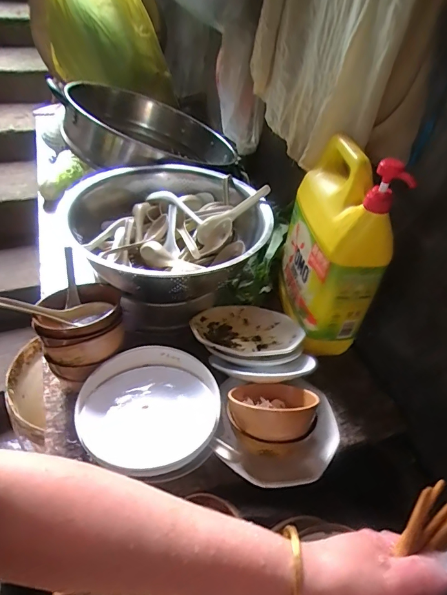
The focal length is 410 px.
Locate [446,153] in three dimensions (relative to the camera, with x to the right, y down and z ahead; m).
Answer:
(0.310, -0.201, 0.565)

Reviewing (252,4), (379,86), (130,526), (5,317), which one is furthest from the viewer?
(5,317)

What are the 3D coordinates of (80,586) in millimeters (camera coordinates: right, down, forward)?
(-92, 185, 259)

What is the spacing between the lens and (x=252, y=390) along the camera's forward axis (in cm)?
55.1

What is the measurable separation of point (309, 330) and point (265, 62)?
527 mm

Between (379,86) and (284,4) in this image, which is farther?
(284,4)

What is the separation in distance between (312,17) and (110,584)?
794 mm

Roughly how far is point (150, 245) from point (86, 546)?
48.7 centimetres

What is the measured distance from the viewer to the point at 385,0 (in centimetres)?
50.0

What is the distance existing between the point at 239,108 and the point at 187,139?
0.167 m

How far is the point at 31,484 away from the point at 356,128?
583 mm

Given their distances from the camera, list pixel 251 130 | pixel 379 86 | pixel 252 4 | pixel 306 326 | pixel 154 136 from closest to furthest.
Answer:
pixel 379 86, pixel 306 326, pixel 252 4, pixel 251 130, pixel 154 136

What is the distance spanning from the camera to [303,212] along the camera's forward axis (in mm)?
650

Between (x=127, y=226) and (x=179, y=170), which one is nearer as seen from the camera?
(x=127, y=226)

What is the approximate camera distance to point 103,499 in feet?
0.864

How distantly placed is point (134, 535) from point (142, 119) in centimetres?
107.5

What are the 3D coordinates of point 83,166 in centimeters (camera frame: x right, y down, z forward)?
(-33.5, -31.3, 96.9)

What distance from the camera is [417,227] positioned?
0.606m

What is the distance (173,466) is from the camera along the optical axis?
446 mm

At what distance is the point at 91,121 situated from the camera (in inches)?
31.86

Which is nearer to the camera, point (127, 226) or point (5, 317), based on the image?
point (127, 226)

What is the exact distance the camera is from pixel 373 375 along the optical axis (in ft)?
2.178

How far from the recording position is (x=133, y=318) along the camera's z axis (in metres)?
0.661
